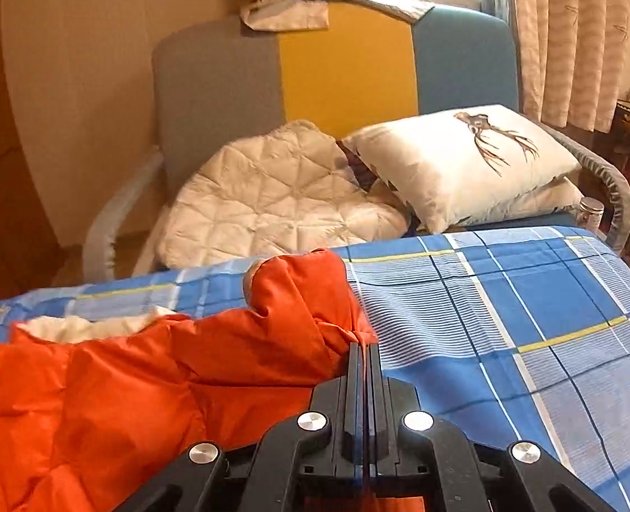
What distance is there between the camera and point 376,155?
27.05 inches

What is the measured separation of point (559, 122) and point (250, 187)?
1155 millimetres

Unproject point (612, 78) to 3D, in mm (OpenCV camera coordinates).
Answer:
(1147, -747, 846)

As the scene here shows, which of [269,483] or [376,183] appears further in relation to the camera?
[376,183]

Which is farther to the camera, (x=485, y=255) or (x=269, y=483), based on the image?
(x=485, y=255)

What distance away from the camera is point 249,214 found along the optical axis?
2.426 feet

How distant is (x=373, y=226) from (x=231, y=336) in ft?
1.695

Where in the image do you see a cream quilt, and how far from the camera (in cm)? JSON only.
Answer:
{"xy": [274, 197], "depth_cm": 77.6}

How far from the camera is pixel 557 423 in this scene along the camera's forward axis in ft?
0.669

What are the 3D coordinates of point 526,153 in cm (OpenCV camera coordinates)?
(46.5, -23.9, 64.0)

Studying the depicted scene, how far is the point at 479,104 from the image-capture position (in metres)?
0.898

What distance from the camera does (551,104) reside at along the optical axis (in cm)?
97.3

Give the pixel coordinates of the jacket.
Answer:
[84, 398]

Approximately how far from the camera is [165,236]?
654mm

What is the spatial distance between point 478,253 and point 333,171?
493 millimetres

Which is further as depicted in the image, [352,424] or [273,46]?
[273,46]

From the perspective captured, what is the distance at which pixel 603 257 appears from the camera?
0.352 meters

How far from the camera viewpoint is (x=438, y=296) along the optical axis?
1.118ft

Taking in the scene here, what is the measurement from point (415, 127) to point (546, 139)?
0.354m

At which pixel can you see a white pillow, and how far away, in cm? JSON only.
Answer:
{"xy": [464, 158], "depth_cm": 61.6}
